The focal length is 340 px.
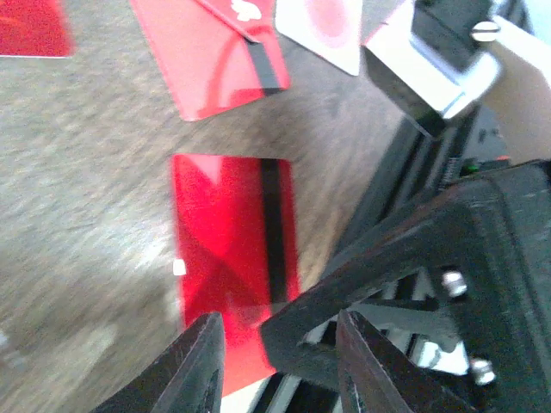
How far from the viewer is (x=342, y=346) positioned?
0.093m

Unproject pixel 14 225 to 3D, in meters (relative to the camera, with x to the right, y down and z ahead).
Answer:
(-0.066, 0.004, 0.083)

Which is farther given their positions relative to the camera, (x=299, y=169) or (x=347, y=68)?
(x=347, y=68)

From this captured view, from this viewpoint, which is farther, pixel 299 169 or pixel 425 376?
pixel 299 169

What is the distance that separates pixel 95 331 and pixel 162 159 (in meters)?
0.054

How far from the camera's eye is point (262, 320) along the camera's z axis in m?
0.133

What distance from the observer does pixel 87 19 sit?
0.095 metres

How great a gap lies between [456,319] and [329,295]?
33mm

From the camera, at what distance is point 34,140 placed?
3.40 inches

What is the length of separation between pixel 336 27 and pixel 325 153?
2.58 inches

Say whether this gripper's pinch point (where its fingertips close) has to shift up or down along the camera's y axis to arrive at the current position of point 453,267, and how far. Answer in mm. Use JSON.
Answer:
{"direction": "up", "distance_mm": 21}

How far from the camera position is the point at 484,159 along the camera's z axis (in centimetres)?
25.6

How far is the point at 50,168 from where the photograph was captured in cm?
8.9

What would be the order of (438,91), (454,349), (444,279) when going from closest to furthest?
(444,279) < (438,91) < (454,349)

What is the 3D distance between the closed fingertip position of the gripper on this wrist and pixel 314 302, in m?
0.014

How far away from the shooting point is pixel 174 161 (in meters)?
0.111

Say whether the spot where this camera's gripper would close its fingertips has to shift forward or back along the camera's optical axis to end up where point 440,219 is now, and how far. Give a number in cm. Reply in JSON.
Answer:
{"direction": "back", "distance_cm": 1.7}

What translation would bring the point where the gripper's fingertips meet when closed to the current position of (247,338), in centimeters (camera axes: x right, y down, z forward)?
(-1.3, 1.4, 3.3)

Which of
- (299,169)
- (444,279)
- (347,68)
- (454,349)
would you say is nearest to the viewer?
(444,279)

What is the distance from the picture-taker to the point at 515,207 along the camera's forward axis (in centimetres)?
7.2

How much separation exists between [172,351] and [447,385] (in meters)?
0.074

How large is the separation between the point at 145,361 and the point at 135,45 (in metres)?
0.098

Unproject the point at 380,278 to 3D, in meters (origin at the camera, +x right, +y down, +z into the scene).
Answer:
(0.027, 0.018, 0.089)

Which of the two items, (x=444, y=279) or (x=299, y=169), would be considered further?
(x=299, y=169)

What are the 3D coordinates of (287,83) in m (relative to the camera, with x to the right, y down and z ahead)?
(0.003, -0.055, 0.145)

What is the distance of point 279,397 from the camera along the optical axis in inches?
5.44

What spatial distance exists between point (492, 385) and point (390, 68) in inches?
3.69
